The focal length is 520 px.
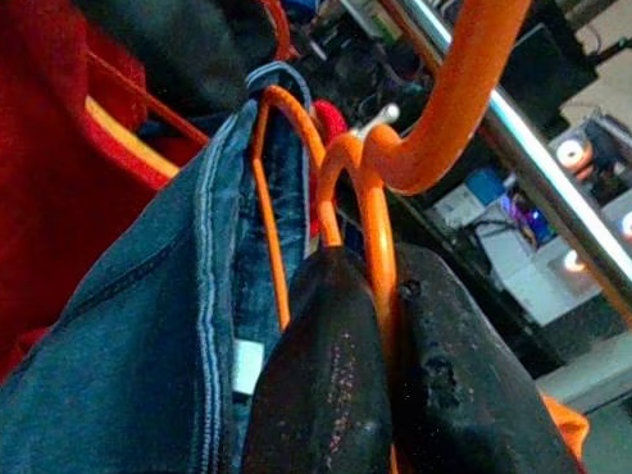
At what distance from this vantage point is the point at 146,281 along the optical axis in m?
0.176

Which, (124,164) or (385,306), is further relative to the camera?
(124,164)

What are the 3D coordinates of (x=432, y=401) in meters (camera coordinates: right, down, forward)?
(0.014, 0.019, 0.061)

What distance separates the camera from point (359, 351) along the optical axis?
0.064 meters

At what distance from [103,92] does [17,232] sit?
12.1cm

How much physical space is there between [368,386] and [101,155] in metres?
0.327

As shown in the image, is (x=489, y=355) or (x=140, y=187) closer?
(x=489, y=355)

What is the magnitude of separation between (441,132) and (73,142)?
33.9 centimetres

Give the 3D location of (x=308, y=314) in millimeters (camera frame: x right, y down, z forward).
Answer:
(-1, 10, 70)

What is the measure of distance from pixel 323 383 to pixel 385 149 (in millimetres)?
33

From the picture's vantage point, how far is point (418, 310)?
2.79 inches

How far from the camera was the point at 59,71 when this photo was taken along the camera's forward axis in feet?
1.011

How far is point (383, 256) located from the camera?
0.261ft

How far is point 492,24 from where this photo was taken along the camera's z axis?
0.056 metres

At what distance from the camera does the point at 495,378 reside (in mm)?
63

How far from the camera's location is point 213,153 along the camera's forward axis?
0.561 ft

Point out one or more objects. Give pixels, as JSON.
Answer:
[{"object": "orange plastic hanger", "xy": [471, 53]}]
